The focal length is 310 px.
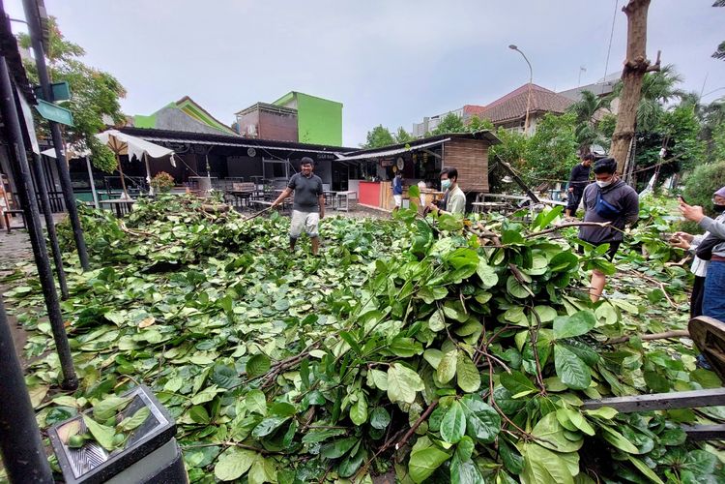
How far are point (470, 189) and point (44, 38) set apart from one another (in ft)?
39.1

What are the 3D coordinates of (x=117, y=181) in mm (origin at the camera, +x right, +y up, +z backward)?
(-11155, 2750, -13945)

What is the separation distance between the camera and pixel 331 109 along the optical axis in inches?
1100

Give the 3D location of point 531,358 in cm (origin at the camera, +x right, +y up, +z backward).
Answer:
(78, -54, -142)

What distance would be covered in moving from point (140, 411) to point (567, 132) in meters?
17.9

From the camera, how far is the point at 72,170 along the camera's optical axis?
41.9 feet

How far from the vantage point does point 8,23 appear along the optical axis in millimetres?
1785

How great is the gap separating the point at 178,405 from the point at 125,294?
208cm

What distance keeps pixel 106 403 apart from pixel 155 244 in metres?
4.52

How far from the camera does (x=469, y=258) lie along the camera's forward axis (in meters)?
1.55

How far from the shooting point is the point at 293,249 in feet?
17.8

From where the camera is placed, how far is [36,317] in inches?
116

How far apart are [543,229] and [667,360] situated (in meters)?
0.82

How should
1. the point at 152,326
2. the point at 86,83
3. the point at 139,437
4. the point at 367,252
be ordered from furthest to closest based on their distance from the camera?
the point at 86,83 → the point at 367,252 → the point at 152,326 → the point at 139,437

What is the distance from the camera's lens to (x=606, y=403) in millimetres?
1250

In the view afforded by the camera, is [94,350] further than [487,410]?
Yes

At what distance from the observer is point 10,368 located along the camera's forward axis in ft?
2.33

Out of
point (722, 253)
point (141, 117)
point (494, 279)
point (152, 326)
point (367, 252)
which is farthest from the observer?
point (141, 117)

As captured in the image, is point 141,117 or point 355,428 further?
point 141,117

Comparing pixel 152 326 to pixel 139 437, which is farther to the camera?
pixel 152 326

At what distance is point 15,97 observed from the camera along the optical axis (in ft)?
7.56

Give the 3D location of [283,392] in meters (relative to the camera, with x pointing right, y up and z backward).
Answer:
(-0.52, -0.99, -2.01)

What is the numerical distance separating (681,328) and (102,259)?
23.0 ft
